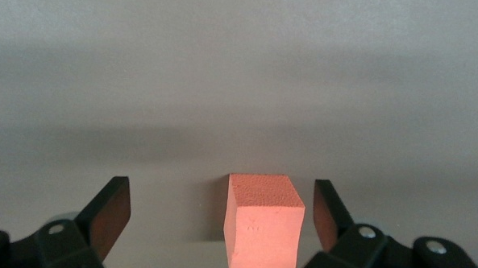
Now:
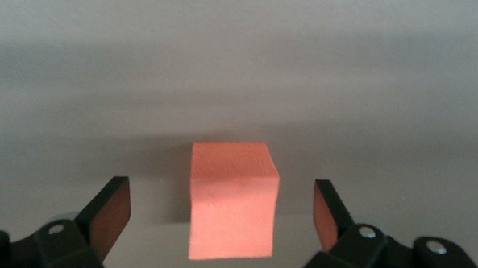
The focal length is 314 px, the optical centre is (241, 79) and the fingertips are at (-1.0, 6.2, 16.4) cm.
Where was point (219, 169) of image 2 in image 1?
[256, 199]
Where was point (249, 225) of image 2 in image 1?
[279, 245]
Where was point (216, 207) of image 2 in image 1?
[254, 230]
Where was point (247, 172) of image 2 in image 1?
[279, 202]
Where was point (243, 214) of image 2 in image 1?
[275, 236]
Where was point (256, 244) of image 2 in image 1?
[284, 260]
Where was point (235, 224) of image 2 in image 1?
[269, 244]
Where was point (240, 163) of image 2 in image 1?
[272, 194]
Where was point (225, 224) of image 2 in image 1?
[261, 244]
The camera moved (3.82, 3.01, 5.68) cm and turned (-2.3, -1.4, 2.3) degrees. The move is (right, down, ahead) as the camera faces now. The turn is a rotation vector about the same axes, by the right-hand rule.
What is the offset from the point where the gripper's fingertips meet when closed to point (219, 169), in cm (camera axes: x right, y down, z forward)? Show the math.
Same point in image 1: (256, 199)
Lens distortion: small
Corrected for the turn = (256, 199) rotated by (2.3, 1.4, -2.3) degrees = (268, 184)
Parallax in x = 268 - 219 = 49 px
Pixels from centre = 268 - 241 = 27 px
Depth = (focal length × move right - pixels from centre × move ahead) / parallax = (314 × 3.82 - 27 × 5.68) / 49 = (1199.48 - 153.36) / 49 = 1046.12 / 49 = 21.3 cm
Right of the camera = (x - centre x) × depth / focal length = (219 - 241) × 21.3 / 314 = -1.5 cm
Down from the camera = (y - centre y) × depth / focal length = (169 - 79) × 21.3 / 314 = 6.1 cm
From the fingertips = (right, down, depth) - fingertips = (-1.5, 6.1, 21.3) - (-1.0, 6.2, 16.4) = (-0.5, -0.1, 4.9) cm
Would closing now pinch that exact spot? no
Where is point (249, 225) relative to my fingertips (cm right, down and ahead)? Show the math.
Same point in image 1: (279, 245)
Lens distortion: small
Corrected for the turn = (279, 245) rotated by (2.3, 1.4, -2.3) degrees = (292, 228)
Parallax in x = 292 - 249 = 43 px
Pixels from centre = 292 - 241 = 51 px
Depth = (focal length × move right - pixels from centre × move ahead) / parallax = (314 × 3.82 - 51 × 5.68) / 43 = (1199.48 - 289.68) / 43 = 909.8 / 43 = 21.2 cm
Right of the camera = (x - centre x) × depth / focal length = (249 - 241) × 21.2 / 314 = 0.5 cm
Down from the camera = (y - centre y) × depth / focal length = (225 - 79) × 21.2 / 314 = 9.9 cm
From the fingertips = (right, down, depth) - fingertips = (0.5, 9.9, 21.2) - (-1.0, 6.2, 16.4) = (1.5, 3.7, 4.8) cm
Would closing now pinch that exact spot? no
